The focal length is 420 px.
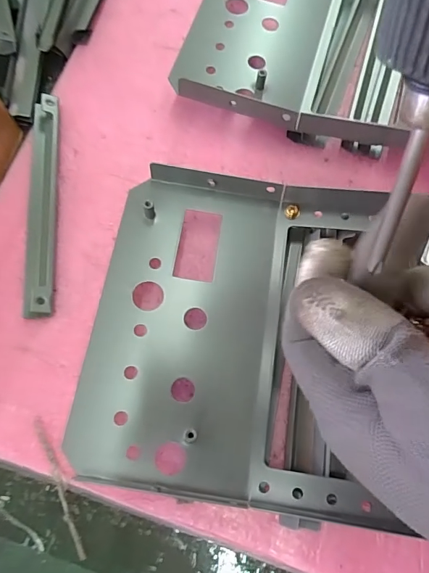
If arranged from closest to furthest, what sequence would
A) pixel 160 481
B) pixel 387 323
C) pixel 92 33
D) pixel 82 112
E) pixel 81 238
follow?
1. pixel 387 323
2. pixel 160 481
3. pixel 81 238
4. pixel 82 112
5. pixel 92 33

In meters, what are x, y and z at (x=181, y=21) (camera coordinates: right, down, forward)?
(-0.024, -0.192, 0.306)

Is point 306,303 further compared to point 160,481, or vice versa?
point 160,481

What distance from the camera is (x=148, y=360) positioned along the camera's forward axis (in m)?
0.197

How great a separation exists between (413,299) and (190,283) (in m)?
0.103

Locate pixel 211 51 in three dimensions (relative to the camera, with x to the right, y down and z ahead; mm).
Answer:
(-2, -146, 263)

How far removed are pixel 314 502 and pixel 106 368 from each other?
0.351ft

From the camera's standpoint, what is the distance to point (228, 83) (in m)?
0.256

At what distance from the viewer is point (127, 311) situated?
204 millimetres

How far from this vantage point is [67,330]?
22.5cm

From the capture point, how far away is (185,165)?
0.261 meters

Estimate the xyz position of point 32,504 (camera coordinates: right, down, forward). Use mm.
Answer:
(-86, 103, 200)

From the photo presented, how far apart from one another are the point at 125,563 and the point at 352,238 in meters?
0.190

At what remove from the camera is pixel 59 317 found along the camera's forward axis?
0.745 feet

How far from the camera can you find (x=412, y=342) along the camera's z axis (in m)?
0.125

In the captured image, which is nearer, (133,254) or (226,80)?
(133,254)

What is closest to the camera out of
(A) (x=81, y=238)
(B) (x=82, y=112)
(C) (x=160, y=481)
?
(C) (x=160, y=481)

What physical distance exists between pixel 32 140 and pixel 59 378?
0.514 ft

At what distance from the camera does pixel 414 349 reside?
0.124 m

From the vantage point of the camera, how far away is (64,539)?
0.637 feet

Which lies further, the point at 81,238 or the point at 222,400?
the point at 81,238

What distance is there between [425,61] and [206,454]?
161 millimetres

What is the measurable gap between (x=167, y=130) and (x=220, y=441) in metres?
0.191
